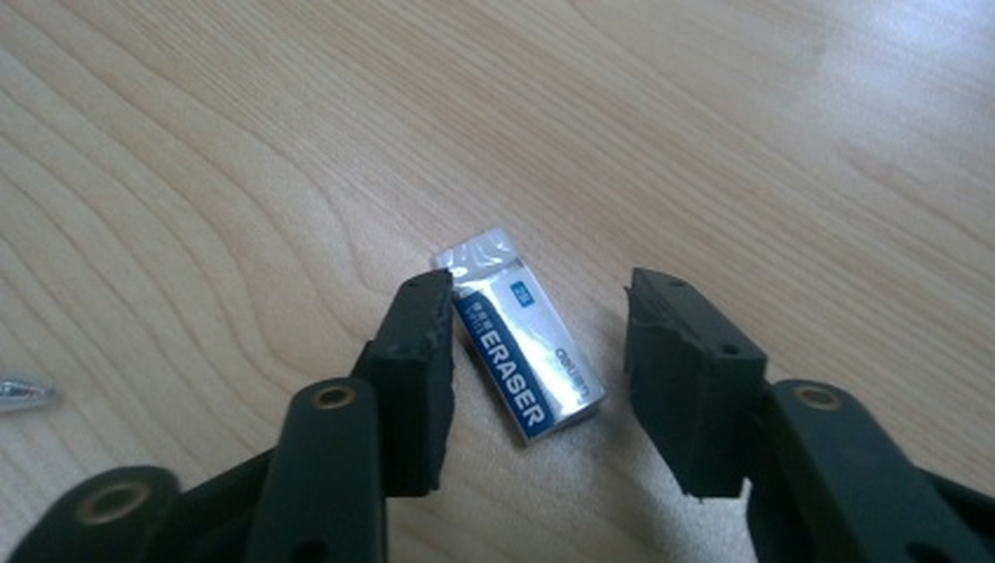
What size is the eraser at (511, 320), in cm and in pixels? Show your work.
Actual size ≈ 4.5 cm
Edges: (468, 239), (567, 423)
Size in pixels = √((567 − 468)² + (423 − 239)²) = 209 px
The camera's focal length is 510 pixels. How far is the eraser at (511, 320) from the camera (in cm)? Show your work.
Distance from the camera = focal length × actual size ÷ size in pixels = 510 × 4.5 ÷ 209 = 11.0 cm
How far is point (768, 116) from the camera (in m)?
0.140
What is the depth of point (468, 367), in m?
0.112
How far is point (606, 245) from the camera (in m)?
0.124
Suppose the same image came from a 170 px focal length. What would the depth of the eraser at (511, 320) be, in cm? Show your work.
Distance from the camera = focal length × actual size ÷ size in pixels = 170 × 4.5 ÷ 209 = 3.7 cm
